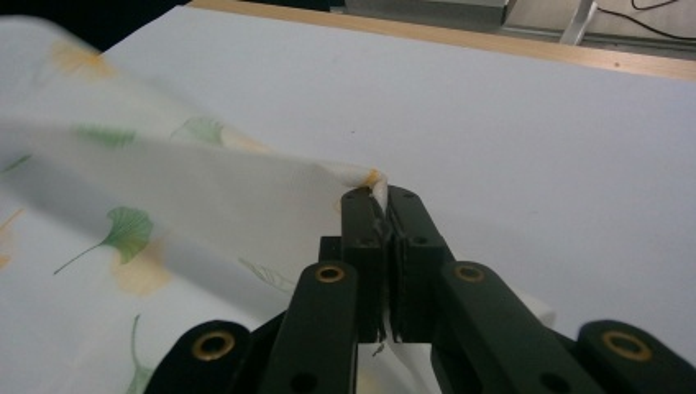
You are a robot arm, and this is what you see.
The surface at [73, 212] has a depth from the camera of 9.9 inches.
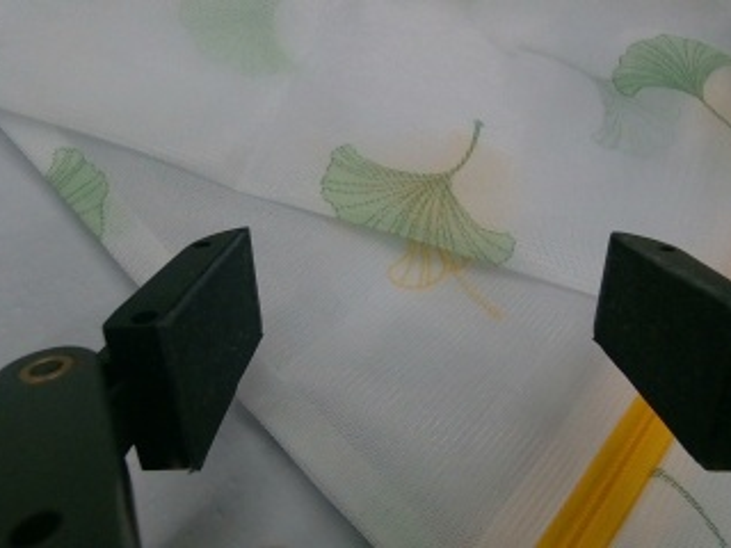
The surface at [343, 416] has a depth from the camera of 4.3 inches.
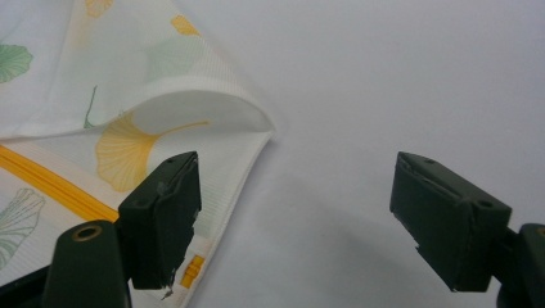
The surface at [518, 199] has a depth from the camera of 5.1 inches.
